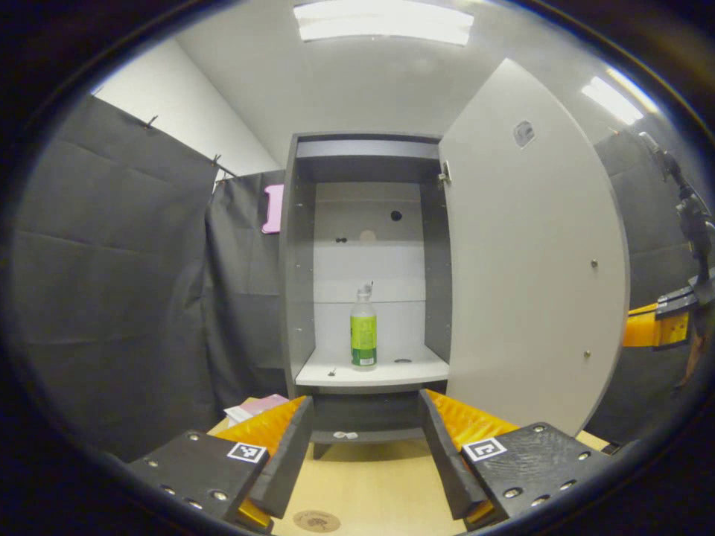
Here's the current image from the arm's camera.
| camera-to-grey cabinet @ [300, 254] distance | 58.6 centimeters. |
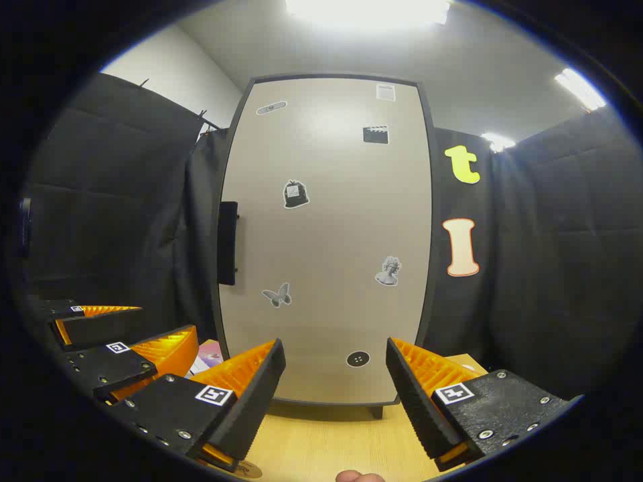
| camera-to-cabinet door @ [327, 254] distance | 33.0 centimeters. |
